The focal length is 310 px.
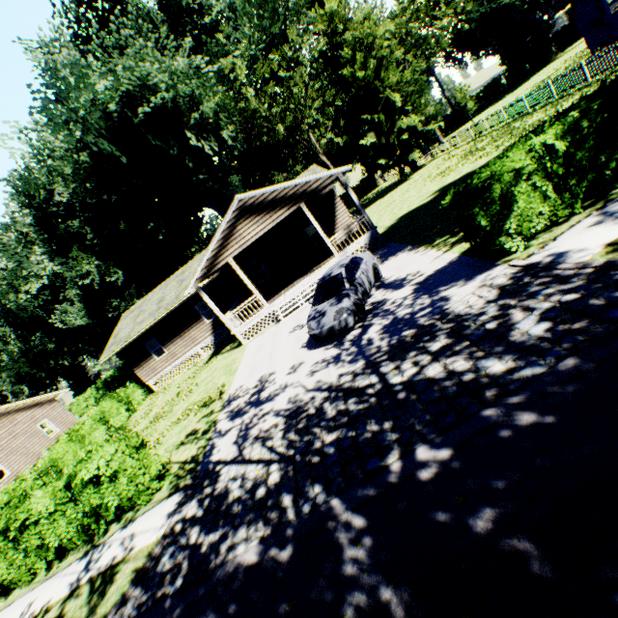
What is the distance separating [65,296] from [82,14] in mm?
38222

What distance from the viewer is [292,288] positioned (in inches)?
731

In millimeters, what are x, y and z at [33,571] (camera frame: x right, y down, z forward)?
(-8594, 8173, 9633)

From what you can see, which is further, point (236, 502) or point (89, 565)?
point (89, 565)

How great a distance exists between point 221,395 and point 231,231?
28.7 ft

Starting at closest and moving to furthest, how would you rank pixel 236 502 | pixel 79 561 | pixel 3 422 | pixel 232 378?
pixel 236 502 < pixel 79 561 < pixel 232 378 < pixel 3 422

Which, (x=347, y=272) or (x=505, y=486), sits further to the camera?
(x=347, y=272)

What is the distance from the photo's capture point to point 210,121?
104 feet

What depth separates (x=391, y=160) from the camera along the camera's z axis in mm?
35500

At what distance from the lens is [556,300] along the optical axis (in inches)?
215

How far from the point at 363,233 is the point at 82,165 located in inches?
1145

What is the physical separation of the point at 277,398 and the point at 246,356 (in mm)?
6927

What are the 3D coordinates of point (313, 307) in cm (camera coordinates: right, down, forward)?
(16, -5, 1125)

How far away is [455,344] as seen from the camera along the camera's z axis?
620cm

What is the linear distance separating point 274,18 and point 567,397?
37603 millimetres

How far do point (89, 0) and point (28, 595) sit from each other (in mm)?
47822

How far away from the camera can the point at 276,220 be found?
661 inches

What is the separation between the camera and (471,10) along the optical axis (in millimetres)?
44469

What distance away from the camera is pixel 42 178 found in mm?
30344

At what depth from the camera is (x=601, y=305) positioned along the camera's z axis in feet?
15.7

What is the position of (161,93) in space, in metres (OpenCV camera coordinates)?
(-12.67, -18.56, 26.58)

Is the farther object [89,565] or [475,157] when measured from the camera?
[475,157]

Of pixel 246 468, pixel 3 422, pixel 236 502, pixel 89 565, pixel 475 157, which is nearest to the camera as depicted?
pixel 236 502
